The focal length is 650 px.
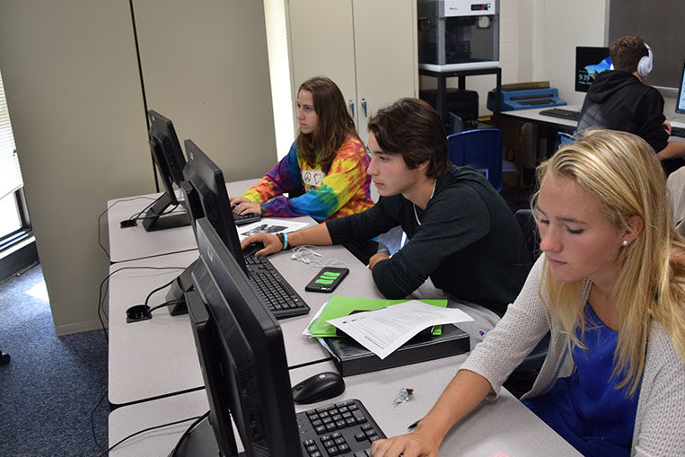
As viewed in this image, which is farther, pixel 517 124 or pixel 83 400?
pixel 517 124

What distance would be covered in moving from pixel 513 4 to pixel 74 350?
430 centimetres

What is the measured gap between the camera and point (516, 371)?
5.22ft

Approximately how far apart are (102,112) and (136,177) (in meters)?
0.36

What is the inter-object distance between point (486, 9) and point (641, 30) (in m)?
1.14

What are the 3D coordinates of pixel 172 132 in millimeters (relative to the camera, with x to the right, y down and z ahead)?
(-588, -332, 2238)

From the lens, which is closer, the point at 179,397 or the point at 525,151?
the point at 179,397

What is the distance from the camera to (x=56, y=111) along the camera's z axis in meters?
3.16

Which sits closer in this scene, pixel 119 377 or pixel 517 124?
pixel 119 377

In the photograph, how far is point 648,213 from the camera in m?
1.06

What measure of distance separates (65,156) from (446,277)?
2.23m

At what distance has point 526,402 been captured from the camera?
4.71ft

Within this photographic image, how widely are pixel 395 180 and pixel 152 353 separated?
2.68ft

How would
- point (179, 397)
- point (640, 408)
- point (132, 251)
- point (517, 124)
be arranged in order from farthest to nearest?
1. point (517, 124)
2. point (132, 251)
3. point (179, 397)
4. point (640, 408)

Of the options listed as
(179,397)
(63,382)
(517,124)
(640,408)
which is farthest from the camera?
(517,124)

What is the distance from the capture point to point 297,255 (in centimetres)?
223

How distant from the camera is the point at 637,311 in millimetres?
1070

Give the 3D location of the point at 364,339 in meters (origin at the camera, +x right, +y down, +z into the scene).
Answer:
(0.05, 0.25, 1.44)

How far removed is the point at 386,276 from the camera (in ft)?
5.87

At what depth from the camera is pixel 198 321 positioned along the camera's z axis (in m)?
0.92

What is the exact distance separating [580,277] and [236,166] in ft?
8.62

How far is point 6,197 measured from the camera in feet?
14.1

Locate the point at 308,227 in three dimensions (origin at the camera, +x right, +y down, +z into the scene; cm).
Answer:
(-13, 0, 248)
